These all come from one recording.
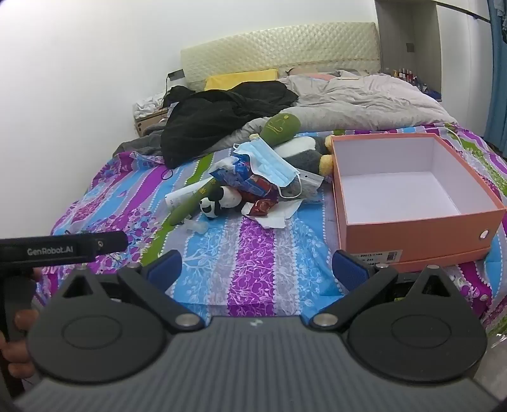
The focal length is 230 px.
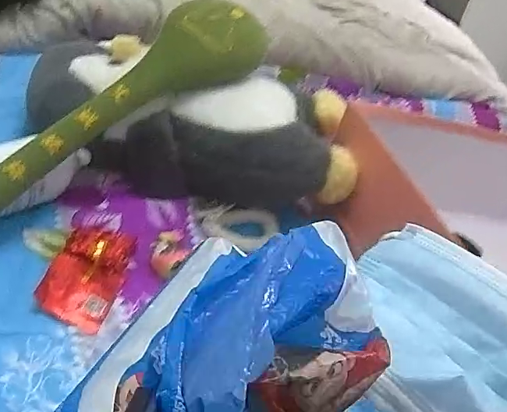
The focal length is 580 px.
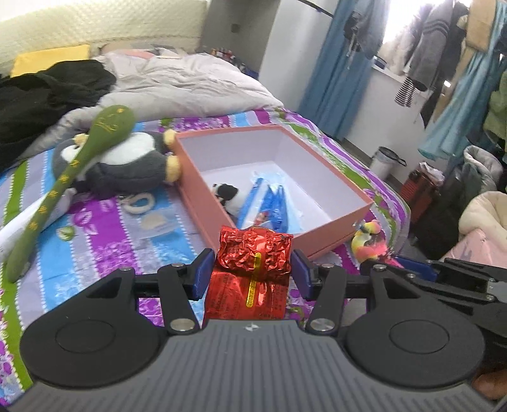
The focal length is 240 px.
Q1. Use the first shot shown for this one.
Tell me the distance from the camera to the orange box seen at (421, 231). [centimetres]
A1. 28.2

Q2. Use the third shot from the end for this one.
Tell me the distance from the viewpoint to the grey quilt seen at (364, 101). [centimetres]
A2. 94.3

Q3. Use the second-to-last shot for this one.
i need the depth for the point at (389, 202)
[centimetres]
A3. 49.0

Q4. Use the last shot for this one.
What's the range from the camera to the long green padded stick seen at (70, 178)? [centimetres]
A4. 35.5

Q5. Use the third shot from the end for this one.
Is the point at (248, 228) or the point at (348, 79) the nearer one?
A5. point at (248, 228)

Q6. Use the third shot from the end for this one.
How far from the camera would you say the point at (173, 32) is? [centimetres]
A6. 178.7

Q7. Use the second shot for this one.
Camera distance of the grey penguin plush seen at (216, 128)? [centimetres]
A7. 51.4

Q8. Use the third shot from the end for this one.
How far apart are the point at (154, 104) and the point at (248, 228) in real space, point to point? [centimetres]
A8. 185.6

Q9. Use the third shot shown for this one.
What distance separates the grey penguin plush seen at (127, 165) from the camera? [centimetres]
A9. 42.2

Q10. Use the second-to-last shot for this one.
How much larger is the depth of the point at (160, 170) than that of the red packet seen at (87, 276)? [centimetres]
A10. 9.2

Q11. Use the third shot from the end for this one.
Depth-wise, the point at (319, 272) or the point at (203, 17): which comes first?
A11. point at (319, 272)

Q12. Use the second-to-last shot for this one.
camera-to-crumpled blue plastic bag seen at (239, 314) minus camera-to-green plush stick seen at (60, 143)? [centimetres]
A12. -27.1

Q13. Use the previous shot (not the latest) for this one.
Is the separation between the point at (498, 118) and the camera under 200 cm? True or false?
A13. True

